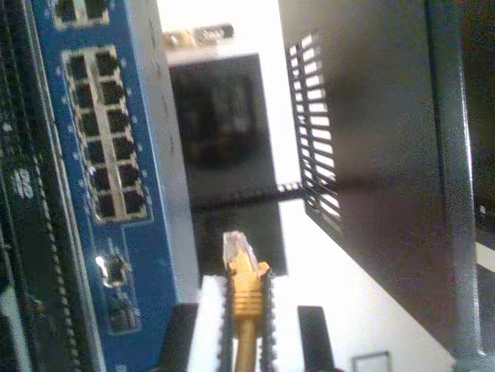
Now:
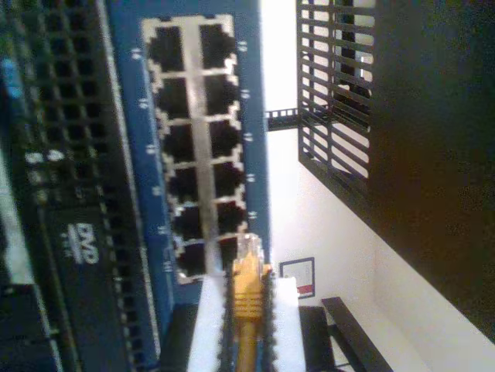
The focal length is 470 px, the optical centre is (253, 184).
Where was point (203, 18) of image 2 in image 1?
[97, 47]
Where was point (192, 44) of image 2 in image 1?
[91, 63]
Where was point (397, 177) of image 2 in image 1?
[349, 200]
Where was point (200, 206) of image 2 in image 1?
[106, 167]
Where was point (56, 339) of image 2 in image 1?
[8, 250]
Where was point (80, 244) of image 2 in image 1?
[21, 183]
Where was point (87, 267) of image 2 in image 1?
[26, 200]
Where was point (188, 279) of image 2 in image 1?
[102, 220]
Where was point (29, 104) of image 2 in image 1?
out of view
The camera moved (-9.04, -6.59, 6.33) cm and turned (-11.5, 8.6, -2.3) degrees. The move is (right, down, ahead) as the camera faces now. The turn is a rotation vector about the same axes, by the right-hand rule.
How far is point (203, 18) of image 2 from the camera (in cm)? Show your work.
Match in image 1: (97, 47)
Lens distortion: small
With the camera's turn undone = (97, 47) rotated by (11.5, -8.6, 2.3) degrees = (4, -86)
Parallax in x = 4 - 203 = -199 px
Pixels from centre = 4 - 253 = -249 px
Depth = (focal length * move right - pixels from centre * move ahead) / parallax = (470 * (-9.04) - (-249) * 6.33) / (-199) = (-4248.8 - (-1576.17)) / (-199) = -2672.63 / (-199) = 13.4 cm
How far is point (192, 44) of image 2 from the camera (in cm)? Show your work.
Match in image 1: (91, 63)
Lens distortion: small
With the camera's turn undone = (91, 63) rotated by (11.5, -8.6, 2.3) degrees = (-3, -67)
Parallax in x = -3 - 192 = -195 px
Pixels from centre = -3 - 253 = -256 px
Depth = (focal length * move right - pixels from centre * move ahead) / parallax = (470 * (-9.04) - (-256) * 6.33) / (-195) = (-4248.8 - (-1620.48)) / (-195) = -2628.32 / (-195) = 13.5 cm
